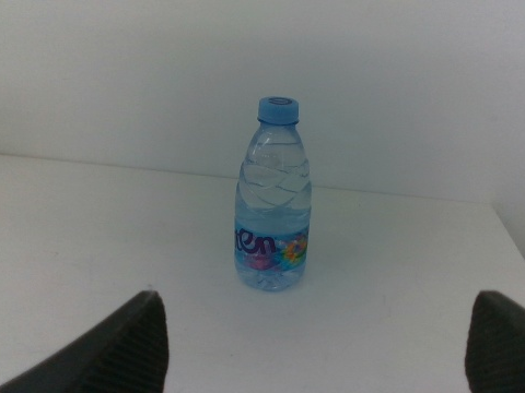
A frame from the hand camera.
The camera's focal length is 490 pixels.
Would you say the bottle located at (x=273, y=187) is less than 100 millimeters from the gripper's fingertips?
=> Nope
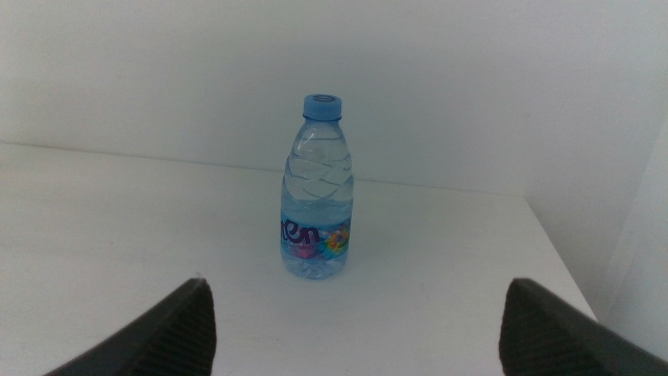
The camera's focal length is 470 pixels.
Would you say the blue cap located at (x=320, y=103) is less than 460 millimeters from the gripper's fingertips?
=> Yep
